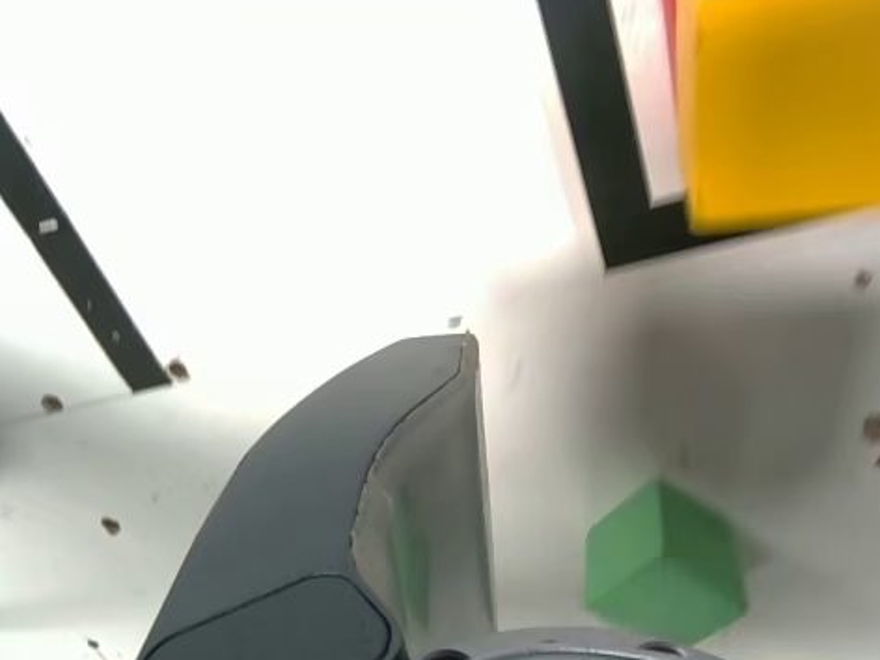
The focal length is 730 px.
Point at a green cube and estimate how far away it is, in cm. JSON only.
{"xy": [664, 577], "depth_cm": 24.4}
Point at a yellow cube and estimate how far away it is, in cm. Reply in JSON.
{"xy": [813, 64], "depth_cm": 11.8}
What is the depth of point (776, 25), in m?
0.116
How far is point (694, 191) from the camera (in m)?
0.137
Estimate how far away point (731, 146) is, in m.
0.128
